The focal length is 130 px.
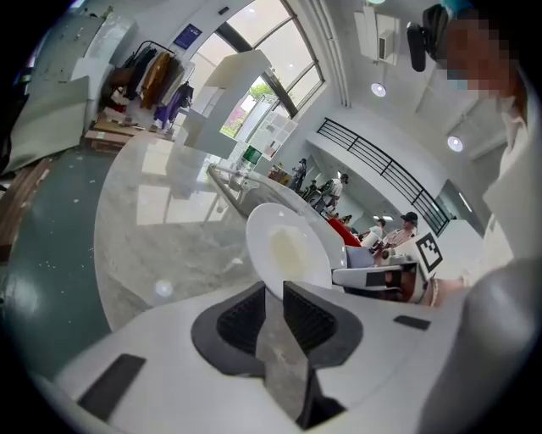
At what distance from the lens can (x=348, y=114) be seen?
3.931m

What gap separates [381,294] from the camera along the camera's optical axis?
5.58 inches

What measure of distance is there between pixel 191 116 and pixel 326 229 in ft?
7.755

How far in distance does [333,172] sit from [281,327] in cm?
668.1

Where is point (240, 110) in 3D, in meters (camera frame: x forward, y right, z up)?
(3.171, -1.008, 3.328)

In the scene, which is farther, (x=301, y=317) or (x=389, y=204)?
(x=389, y=204)

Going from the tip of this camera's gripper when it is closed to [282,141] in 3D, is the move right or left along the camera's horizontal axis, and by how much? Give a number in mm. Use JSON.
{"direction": "right", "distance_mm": 230}

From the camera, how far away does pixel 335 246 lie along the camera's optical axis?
61.2cm

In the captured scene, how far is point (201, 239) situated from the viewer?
0.525 feet

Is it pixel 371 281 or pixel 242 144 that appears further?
pixel 242 144

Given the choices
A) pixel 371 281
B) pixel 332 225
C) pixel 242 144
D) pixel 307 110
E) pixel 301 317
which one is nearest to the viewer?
pixel 301 317

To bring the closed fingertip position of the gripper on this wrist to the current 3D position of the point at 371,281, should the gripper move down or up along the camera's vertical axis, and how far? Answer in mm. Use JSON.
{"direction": "down", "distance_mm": 37}

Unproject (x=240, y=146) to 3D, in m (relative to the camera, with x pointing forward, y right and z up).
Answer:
(3.038, -0.838, 1.905)

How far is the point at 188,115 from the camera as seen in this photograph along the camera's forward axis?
1521 millimetres

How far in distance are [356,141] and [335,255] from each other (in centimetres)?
548.4

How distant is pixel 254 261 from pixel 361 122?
6.332 metres

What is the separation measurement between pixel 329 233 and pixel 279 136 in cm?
307.8

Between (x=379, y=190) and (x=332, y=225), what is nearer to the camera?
(x=332, y=225)

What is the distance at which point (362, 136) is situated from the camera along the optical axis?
12.376 ft

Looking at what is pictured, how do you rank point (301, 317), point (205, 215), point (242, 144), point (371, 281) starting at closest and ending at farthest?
1. point (301, 317)
2. point (371, 281)
3. point (205, 215)
4. point (242, 144)

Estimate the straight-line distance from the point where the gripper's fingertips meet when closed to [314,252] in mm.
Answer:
89

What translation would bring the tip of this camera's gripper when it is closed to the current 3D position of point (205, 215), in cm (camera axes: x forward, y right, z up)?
(8.8, -12.0, 5.8)

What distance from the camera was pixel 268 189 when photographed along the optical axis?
584 millimetres

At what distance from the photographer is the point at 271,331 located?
0.121 meters

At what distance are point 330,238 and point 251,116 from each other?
176.85 inches

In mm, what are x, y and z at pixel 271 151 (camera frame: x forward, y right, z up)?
(3081, -37, 1747)

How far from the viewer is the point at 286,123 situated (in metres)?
2.776
